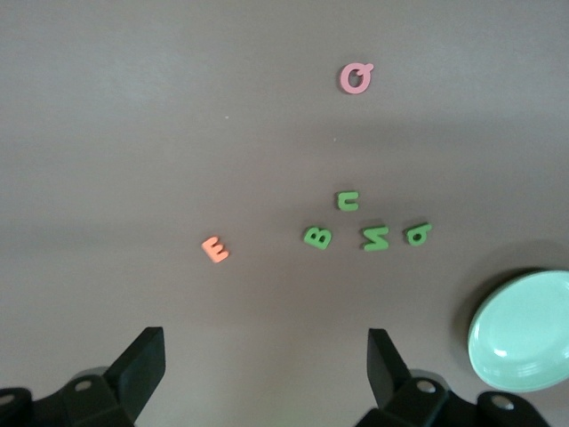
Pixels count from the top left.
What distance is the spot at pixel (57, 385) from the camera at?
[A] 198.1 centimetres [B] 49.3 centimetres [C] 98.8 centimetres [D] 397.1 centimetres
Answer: B
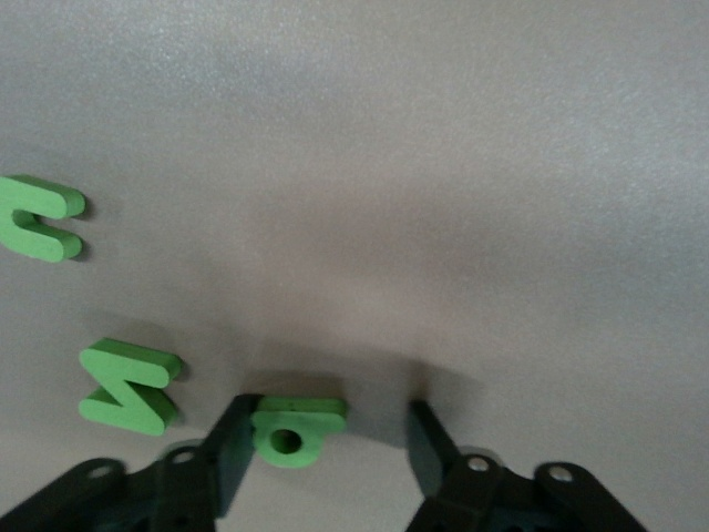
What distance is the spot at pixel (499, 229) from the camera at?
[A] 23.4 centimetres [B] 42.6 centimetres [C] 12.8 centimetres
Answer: C
